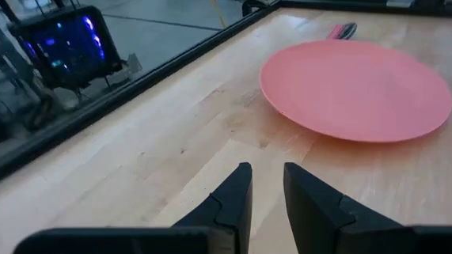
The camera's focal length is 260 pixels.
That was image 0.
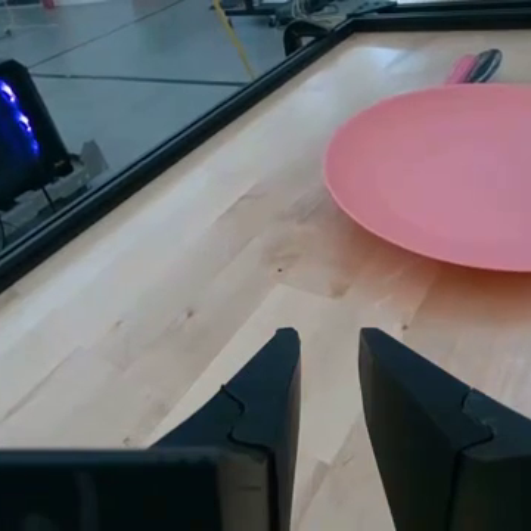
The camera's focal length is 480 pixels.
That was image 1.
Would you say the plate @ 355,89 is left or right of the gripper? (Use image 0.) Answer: right
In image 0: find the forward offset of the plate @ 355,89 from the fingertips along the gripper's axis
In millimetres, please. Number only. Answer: 285
